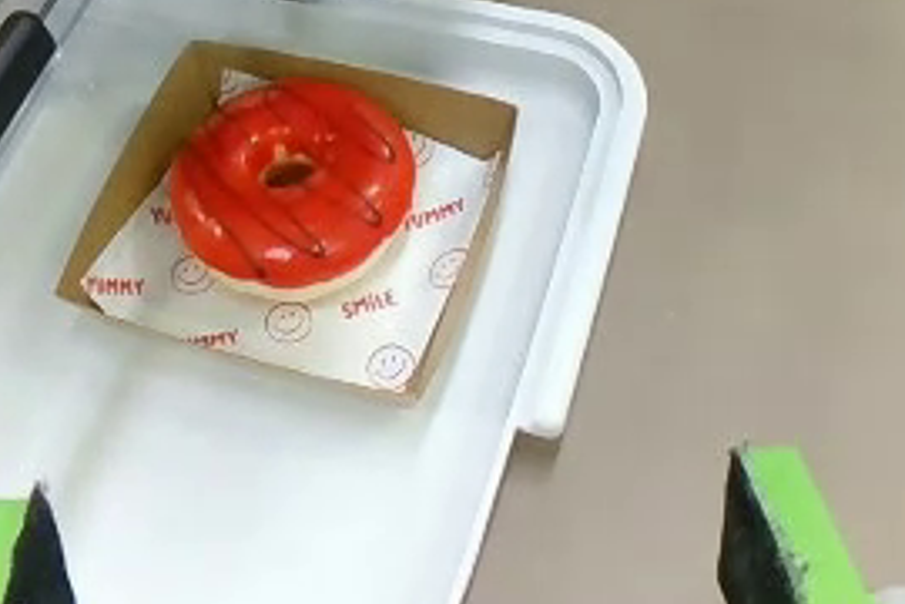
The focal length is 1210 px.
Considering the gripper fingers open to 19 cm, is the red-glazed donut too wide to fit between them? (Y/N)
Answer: N
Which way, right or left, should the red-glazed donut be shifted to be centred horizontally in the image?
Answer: right
